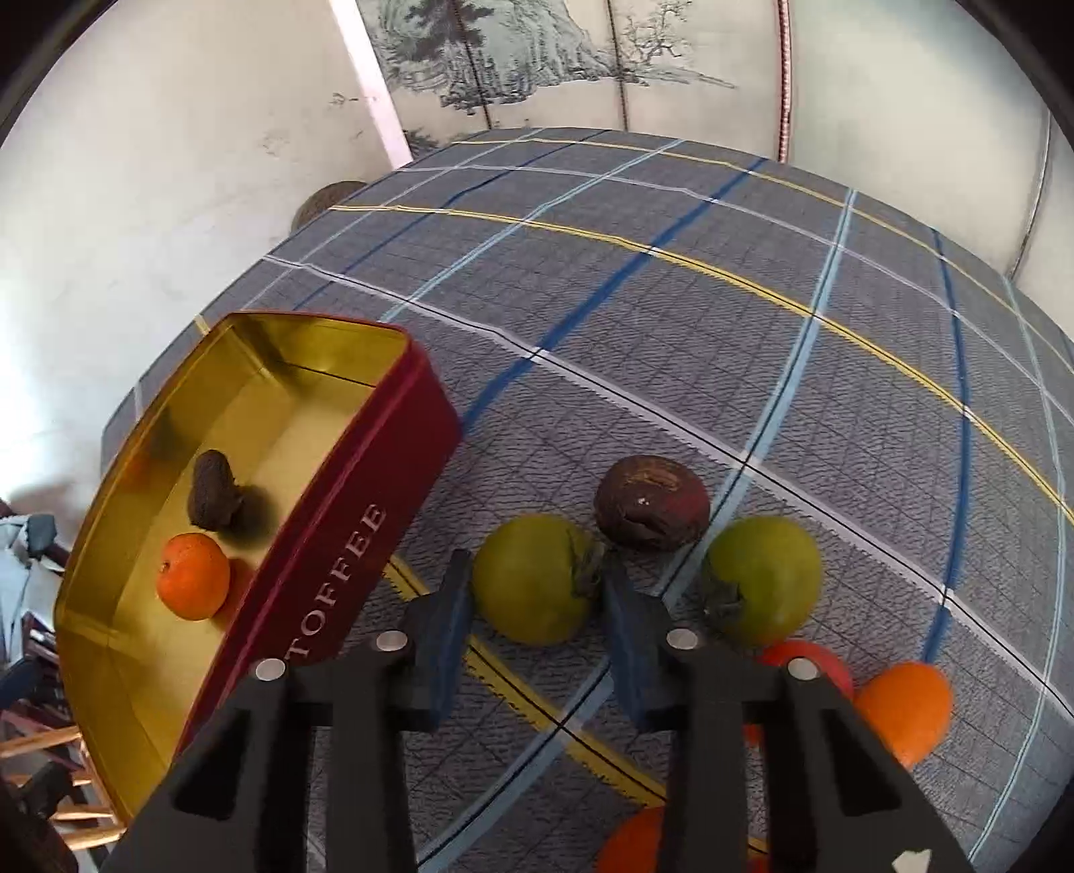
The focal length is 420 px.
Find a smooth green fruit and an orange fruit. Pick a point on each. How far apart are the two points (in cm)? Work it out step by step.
Smooth green fruit: pixel (535, 568), depth ~ 10.3 cm
Orange fruit: pixel (195, 571), depth ~ 12.3 cm
Difference in the image plane ~ 14.1 cm
Depth difference = 12.3 - 10.3 = 2.0 cm
Total distance = sqrt(difference in the image plane**2 + depth difference**2) = sqrt(14.1**2 + 2.0**2) = 14.2 cm
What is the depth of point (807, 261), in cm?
20.0
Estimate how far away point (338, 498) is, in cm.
11.3
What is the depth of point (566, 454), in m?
0.15
